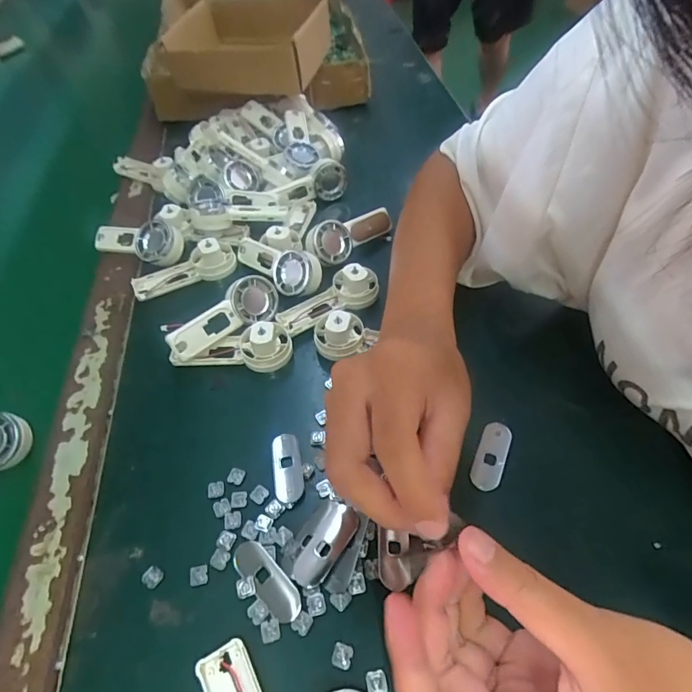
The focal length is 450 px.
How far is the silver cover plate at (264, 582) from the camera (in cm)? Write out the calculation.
Endpoints: (238, 545), (296, 617)
Actual span ~ 5.3 cm
Span in pixels = sqrt((296 - 238)**2 + (617 - 545)**2) = 92 px
Distance from the camera = focal length * actual span / span in pixels = 450 * 5.3 / 92 = 25.9 cm
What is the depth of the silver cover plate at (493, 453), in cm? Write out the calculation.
Endpoints: (501, 423), (481, 491)
Actual span ~ 4.8 cm
Span in pixels = sqrt((501 - 481)**2 + (491 - 423)**2) = 71 px
Distance from the camera = focal length * actual span / span in pixels = 450 * 4.8 / 71 = 30.4 cm
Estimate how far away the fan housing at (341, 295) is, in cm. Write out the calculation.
Endpoints: (288, 334), (374, 272)
Actual span ~ 8.8 cm
Span in pixels = sqrt((374 - 288)**2 + (334 - 272)**2) = 106 px
Distance from the camera = focal length * actual span / span in pixels = 450 * 8.8 / 106 = 37.4 cm
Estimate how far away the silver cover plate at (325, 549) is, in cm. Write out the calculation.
Endpoints: (351, 507), (298, 585)
Actual span ~ 5.6 cm
Span in pixels = sqrt((351 - 298)**2 + (585 - 507)**2) = 94 px
Distance from the camera = focal length * actual span / span in pixels = 450 * 5.6 / 94 = 26.8 cm
